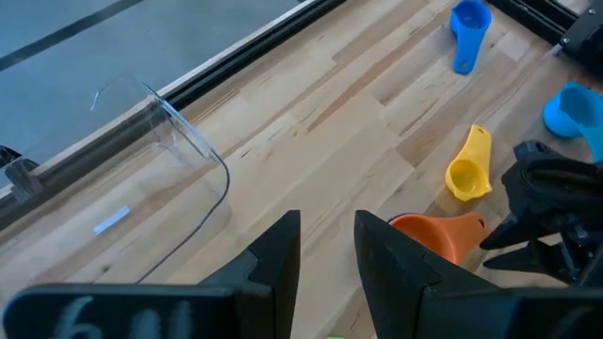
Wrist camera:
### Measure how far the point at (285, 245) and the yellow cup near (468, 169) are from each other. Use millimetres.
A straight line from the point at (285, 245) to the yellow cup near (468, 169) would be 393 millimetres long.

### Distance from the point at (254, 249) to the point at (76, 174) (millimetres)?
In the real scene, the point at (76, 174) and the point at (254, 249) are separated by 383 millimetres, point to point.

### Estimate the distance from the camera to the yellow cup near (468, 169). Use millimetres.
In camera coordinates, the yellow cup near (468, 169) has a depth of 400 millimetres.

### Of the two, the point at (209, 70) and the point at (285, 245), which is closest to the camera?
Of the point at (209, 70) and the point at (285, 245), nearest the camera position is the point at (285, 245).

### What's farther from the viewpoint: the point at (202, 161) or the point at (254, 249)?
Between the point at (202, 161) and the point at (254, 249), the one lying at greater depth is the point at (202, 161).

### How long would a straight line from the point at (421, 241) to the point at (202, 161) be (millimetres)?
From the point at (421, 241) to the point at (202, 161) it is 279 millimetres.

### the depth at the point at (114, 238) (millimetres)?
The range from the camera to the point at (114, 238) is 339 millimetres.

